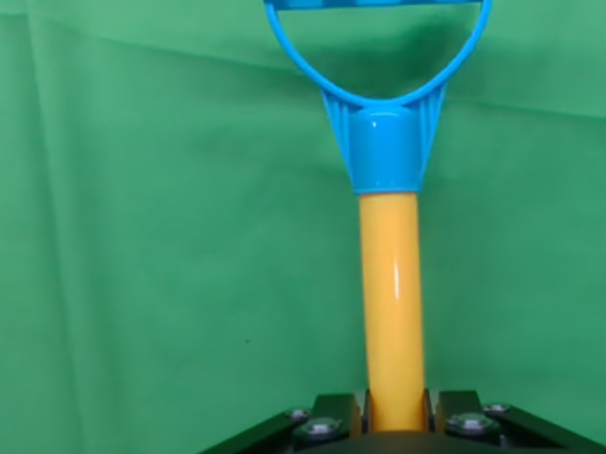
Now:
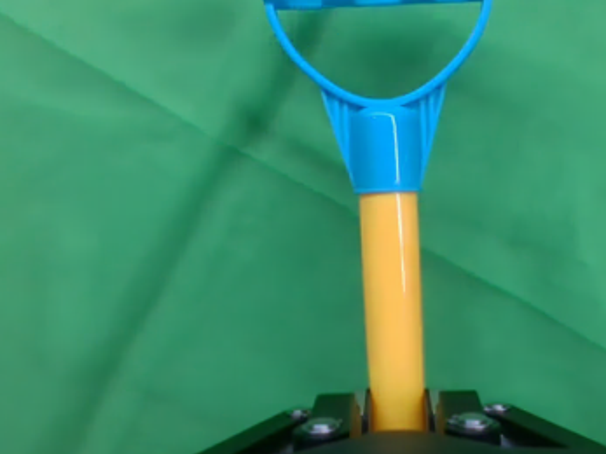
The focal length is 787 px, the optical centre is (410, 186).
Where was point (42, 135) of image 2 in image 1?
[240, 152]
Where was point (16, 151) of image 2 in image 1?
[219, 177]
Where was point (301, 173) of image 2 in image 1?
[515, 98]
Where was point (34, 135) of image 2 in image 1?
[231, 156]
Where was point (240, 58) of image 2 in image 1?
[413, 10]
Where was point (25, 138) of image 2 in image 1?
[224, 162]
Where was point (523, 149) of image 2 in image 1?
out of view
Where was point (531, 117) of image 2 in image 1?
out of view
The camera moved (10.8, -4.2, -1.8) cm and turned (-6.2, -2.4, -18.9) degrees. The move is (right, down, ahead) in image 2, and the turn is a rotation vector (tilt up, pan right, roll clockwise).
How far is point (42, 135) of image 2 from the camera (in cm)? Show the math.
In image 1: (240, 152)
Lens distortion: small
Without the rotation = (240, 152) rotated by (6.2, 2.4, 18.9) degrees = (306, 20)
Parallax in x = 306 − 42 = 264 px
Pixels from centre = 306 − 410 = -104 px
Depth = (focal length × move right − pixels from centre × move ahead) ÷ parallax = (787 × 10.8 − (-104) × (-1.8)) ÷ 264 = (8499.6 − 187.2) ÷ 264 = 8312.4 ÷ 264 = 31.5 cm
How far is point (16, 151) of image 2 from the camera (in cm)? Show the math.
In image 1: (219, 177)
Lens distortion: small
Without the rotation = (219, 177) rotated by (6.2, 2.4, 18.9) degrees = (278, 37)
Parallax in x = 278 − 16 = 262 px
Pixels from centre = 278 − 410 = -132 px
Depth = (focal length × move right − pixels from centre × move ahead) ÷ parallax = (787 × 10.8 − (-132) × (-1.8)) ÷ 262 = (8499.6 − 237.6) ÷ 262 = 8262 ÷ 262 = 31.5 cm
